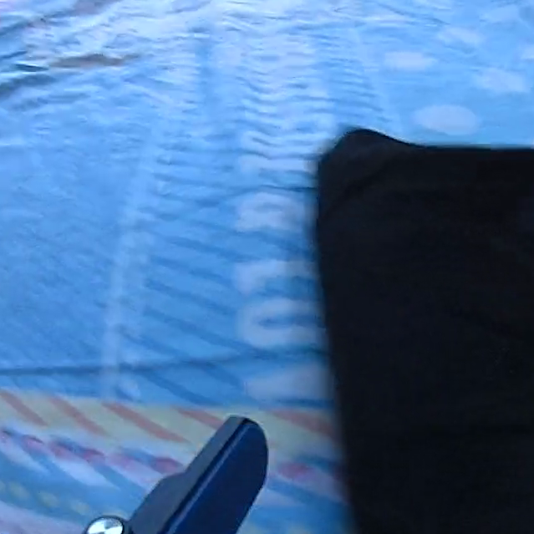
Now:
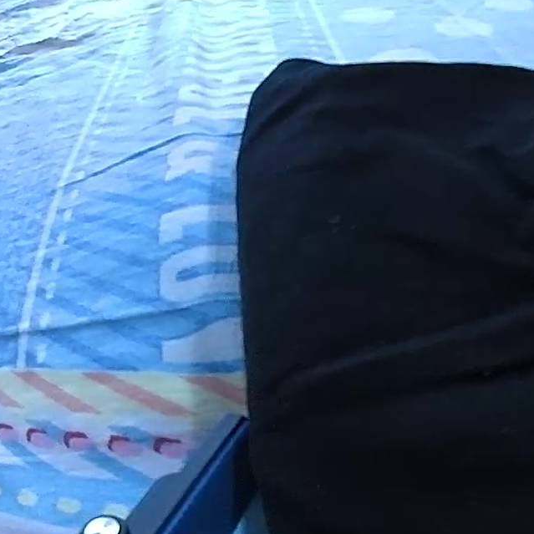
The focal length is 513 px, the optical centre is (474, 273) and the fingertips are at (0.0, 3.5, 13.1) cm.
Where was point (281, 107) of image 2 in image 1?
[354, 183]
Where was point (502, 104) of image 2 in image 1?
out of view
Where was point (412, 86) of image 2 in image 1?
[470, 167]
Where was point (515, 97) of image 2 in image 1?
out of view
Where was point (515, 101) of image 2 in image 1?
out of view
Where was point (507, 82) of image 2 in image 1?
out of view
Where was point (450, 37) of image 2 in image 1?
[491, 93]
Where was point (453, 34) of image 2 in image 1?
[493, 90]
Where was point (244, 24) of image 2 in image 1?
[292, 61]
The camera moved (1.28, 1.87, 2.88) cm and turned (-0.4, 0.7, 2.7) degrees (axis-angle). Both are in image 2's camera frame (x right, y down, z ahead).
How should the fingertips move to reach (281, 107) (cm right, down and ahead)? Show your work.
Same point in image 1: (354, 183)
Lens distortion: too large to triangulate
Depth ≈ 13.7 cm
Right of the camera ≈ -5.7 cm
Down from the camera ≈ -4.9 cm
From the fingertips = (right, down, depth) − fingertips = (-5.7, -4.9, 13.7) − (0.0, 3.5, 13.1) = (-5.7, -8.4, 0.6) cm
Between the fingers? no
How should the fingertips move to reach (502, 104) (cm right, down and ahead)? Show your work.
Same point in image 1: out of view, so can't triangulate
Depth ≈ 13.9 cm
Right of the camera ≈ 0.8 cm
Down from the camera ≈ -4.8 cm
From the fingertips = (right, down, depth) − fingertips = (0.8, -4.8, 13.9) − (0.0, 3.5, 13.1) = (0.8, -8.3, 0.8) cm
Between the fingers? no
